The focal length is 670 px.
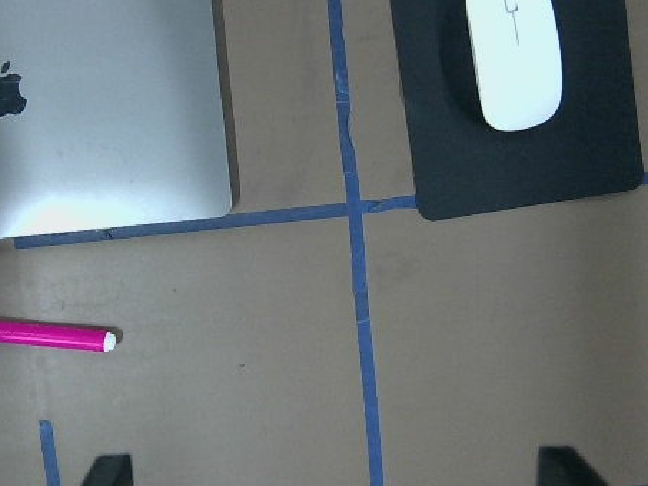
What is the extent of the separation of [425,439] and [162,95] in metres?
0.320

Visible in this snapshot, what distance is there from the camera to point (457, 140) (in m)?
0.483

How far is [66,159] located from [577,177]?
36.6 centimetres

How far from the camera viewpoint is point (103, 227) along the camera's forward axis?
0.474 m

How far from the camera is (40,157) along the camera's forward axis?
459 millimetres

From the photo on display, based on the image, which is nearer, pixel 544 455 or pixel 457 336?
pixel 544 455

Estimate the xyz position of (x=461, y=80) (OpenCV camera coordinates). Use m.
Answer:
(0.097, -0.116, 0.478)

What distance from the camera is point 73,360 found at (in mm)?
488

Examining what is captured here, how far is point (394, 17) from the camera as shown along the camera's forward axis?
0.469 metres

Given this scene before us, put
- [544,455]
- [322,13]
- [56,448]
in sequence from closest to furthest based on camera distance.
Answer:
[544,455] < [322,13] < [56,448]

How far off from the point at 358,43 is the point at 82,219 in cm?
23.3

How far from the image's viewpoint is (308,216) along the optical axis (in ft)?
1.588

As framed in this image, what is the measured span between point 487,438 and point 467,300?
0.107 meters

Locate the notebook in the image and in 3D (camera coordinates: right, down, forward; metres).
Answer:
(37, 169), at (-0.203, -0.052, 0.460)

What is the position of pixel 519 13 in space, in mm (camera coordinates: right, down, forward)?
(131, -154, 451)

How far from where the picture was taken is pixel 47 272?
0.478 m

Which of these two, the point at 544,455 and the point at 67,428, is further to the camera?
the point at 67,428

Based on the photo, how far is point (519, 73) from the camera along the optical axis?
0.454 m
